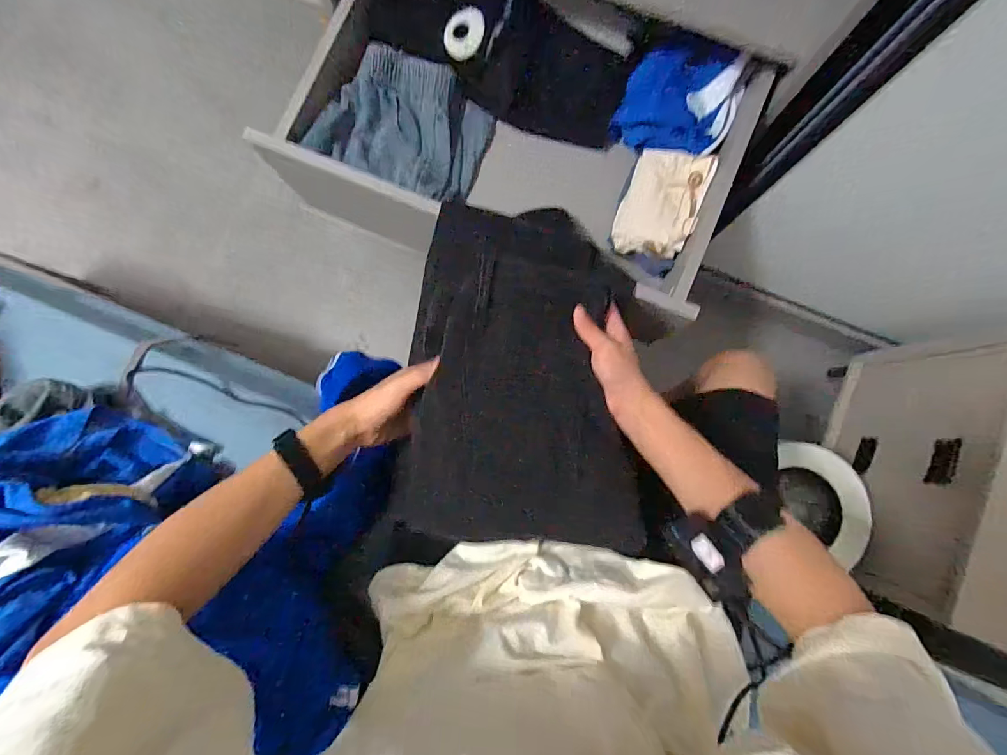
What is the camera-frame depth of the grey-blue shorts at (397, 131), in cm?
73.0
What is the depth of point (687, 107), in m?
0.67
